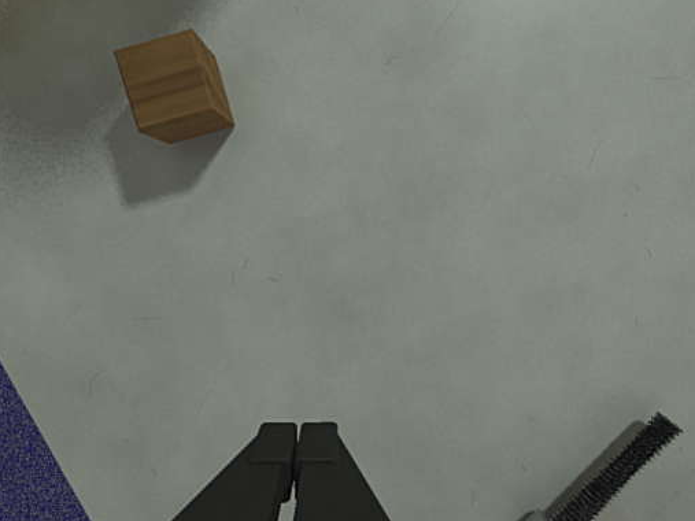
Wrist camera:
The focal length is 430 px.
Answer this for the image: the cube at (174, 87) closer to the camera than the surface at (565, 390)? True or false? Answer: True.
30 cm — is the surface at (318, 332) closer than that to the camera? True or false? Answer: True.
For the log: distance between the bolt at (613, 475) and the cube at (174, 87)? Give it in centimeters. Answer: Around 19.7 cm.
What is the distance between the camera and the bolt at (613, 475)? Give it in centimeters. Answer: Around 15.4 cm.
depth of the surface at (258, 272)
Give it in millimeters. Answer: Around 158 mm.
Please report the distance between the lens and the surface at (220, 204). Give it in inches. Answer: Around 6.1 in.
